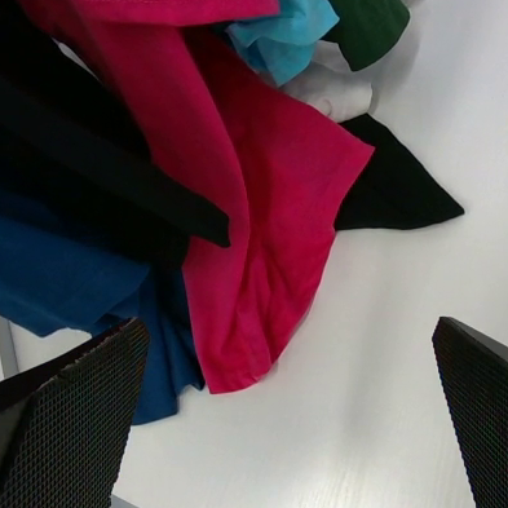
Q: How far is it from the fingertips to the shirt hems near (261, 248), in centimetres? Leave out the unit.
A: 28.2
